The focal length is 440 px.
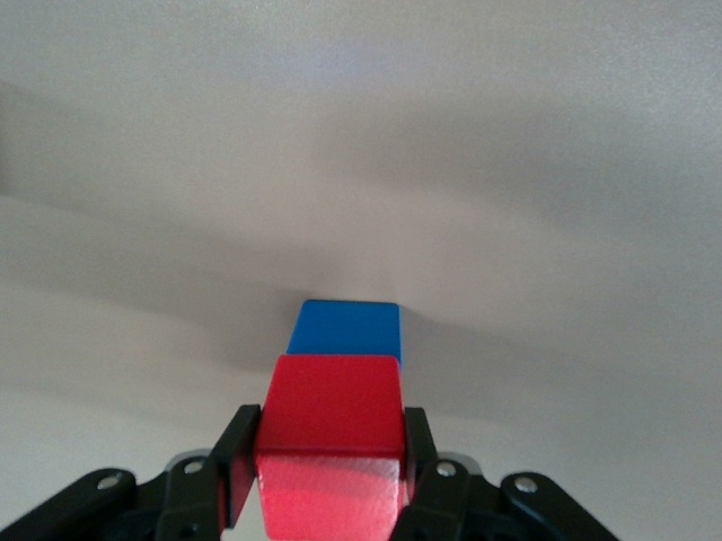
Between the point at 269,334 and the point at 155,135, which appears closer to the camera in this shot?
the point at 155,135

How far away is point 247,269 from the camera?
220 mm

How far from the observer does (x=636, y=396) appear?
23.9 cm

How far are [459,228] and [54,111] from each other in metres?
0.188

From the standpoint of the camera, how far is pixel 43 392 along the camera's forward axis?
268 millimetres

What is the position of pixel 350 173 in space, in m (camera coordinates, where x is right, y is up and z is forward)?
(-0.006, 0.044, 0.195)

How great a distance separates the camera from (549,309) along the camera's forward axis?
21.9cm

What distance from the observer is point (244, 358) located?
0.245 m

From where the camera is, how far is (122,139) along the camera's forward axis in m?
0.195

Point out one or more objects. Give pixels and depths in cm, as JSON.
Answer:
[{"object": "red block", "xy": [331, 434], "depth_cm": 14.3}, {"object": "blue block", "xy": [344, 328], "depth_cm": 20.4}]

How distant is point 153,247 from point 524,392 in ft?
0.695

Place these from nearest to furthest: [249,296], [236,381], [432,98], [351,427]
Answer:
[351,427], [432,98], [249,296], [236,381]

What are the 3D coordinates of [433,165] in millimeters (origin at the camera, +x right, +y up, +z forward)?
(31, 47, 191)

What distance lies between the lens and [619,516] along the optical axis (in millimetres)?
282

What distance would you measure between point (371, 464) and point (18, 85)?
21.3 centimetres

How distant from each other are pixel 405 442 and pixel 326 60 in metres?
0.148

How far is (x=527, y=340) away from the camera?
0.228 meters

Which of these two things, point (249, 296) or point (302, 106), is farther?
point (249, 296)
